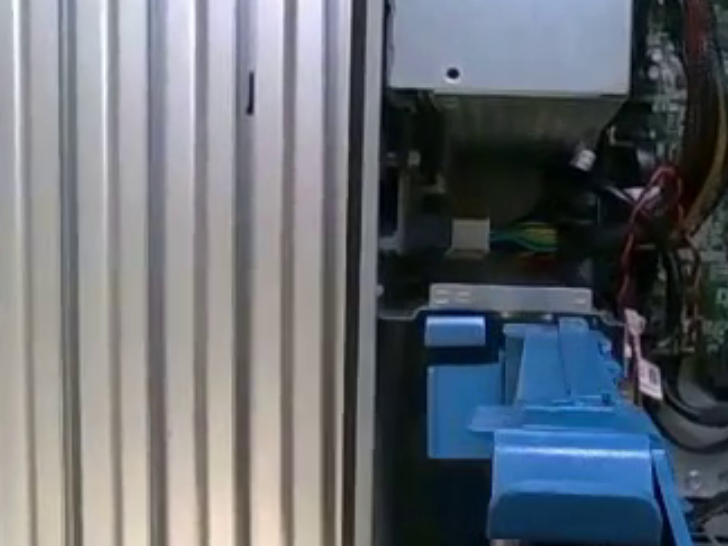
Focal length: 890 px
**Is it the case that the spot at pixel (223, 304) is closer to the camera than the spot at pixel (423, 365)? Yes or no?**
no

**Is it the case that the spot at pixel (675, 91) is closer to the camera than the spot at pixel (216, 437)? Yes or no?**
yes

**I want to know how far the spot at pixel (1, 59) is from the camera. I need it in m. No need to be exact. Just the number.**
0.42

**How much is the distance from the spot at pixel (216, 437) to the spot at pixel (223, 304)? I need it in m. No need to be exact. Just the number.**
0.06

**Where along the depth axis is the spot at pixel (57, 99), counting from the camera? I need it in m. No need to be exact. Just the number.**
0.42

